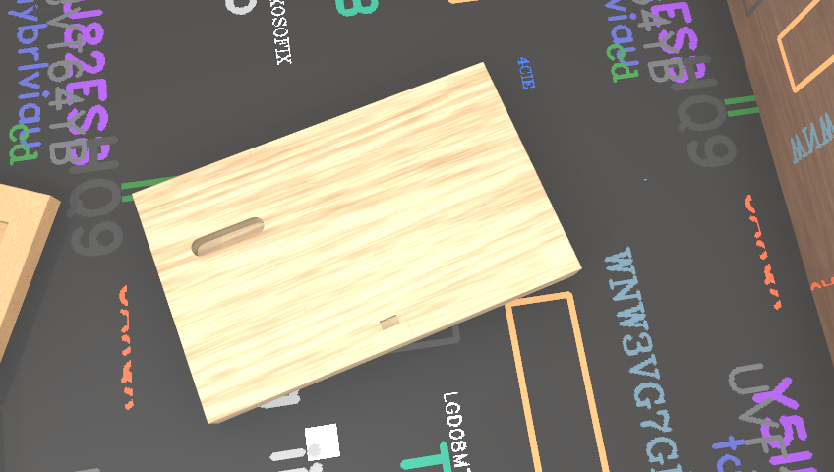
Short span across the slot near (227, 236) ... 10 mm
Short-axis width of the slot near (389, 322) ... 5 mm
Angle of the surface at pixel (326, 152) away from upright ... 90 deg
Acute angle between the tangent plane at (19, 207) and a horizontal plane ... 0 deg
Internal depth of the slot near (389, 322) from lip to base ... 5 mm
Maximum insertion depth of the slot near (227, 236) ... 11 mm
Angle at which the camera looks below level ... 76 deg
